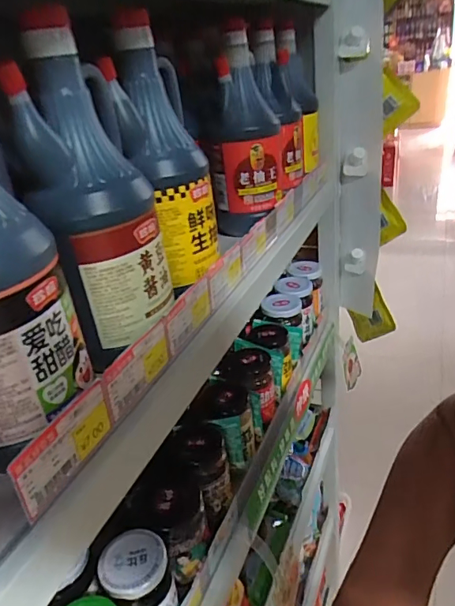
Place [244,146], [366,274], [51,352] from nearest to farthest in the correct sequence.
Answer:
[51,352], [244,146], [366,274]

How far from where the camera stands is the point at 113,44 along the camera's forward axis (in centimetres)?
33.0

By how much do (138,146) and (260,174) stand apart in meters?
0.20

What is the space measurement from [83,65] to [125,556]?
1.225 ft

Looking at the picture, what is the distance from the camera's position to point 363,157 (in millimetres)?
728

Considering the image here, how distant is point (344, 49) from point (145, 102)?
16.05 inches

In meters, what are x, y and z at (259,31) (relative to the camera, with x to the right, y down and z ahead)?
(0.035, -0.296, 0.518)

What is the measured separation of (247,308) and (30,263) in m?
0.25

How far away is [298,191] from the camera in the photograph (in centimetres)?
61.1

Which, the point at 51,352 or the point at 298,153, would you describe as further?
the point at 298,153

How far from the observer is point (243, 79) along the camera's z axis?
49.1cm

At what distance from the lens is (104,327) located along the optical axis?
315mm

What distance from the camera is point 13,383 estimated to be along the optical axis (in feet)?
0.77

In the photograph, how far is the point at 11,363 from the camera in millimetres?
230

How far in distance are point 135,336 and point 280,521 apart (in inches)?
22.73

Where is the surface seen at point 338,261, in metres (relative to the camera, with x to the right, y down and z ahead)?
(0.192, -0.072, 0.824)

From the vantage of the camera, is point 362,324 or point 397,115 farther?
point 362,324

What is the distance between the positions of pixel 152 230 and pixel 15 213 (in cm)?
9.5

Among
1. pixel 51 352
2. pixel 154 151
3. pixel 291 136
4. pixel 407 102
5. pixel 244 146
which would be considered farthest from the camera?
pixel 407 102

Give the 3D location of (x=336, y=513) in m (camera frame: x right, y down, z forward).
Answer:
(0.346, 0.671, 1.518)

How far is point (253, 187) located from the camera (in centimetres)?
52.6

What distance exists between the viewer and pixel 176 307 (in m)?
0.35

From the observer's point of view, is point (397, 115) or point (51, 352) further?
point (397, 115)
